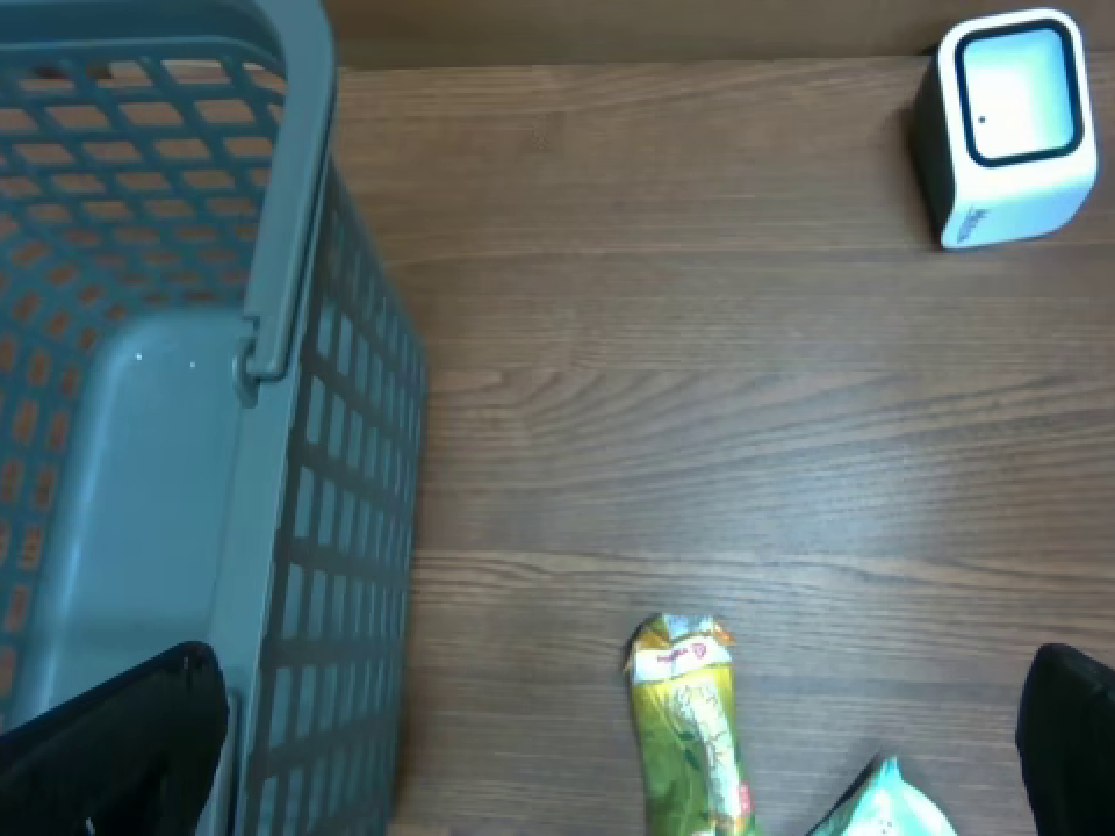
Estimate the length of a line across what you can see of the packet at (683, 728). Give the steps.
True size: about 5.6 cm
Edge pixels: (639, 735), (734, 721)
Size in pixels = sqrt((734 - 639)^2 + (735 - 721)^2) = 96 px
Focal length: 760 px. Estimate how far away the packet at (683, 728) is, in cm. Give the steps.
Depth = focal length * true size / size in pixels = 760 * 5.6 / 96 = 44.3 cm
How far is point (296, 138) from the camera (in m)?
0.246
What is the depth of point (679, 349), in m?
0.517
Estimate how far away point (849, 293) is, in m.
0.520
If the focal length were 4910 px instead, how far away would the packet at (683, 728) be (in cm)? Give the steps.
Depth = focal length * true size / size in pixels = 4910 * 5.6 / 96 = 286.4 cm
